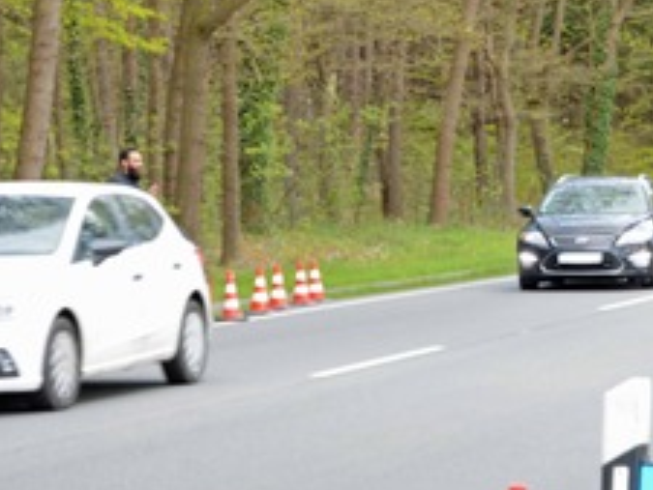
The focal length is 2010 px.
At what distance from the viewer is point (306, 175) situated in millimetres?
49354

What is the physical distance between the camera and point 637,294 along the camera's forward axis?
26967 mm

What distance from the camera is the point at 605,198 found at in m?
29.3

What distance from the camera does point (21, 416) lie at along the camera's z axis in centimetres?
1356

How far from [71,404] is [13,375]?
845mm

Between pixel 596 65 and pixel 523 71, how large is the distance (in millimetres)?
2094

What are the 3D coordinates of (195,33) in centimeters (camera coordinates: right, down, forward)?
(-187, -306, 2974)

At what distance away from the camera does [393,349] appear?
18540 millimetres

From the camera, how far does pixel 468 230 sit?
1766 inches

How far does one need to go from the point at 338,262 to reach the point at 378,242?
5447 millimetres

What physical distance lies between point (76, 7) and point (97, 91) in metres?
20.3

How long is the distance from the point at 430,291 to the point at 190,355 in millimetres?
12793

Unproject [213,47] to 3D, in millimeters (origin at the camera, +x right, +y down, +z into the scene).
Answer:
(-1968, -3469, 36167)

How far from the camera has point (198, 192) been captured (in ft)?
98.2

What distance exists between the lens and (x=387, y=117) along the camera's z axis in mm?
49580

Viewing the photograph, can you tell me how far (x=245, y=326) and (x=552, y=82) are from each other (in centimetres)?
2942

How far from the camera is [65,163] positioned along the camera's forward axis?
141 ft

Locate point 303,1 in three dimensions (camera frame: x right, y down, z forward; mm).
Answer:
(-425, -4692, 39391)
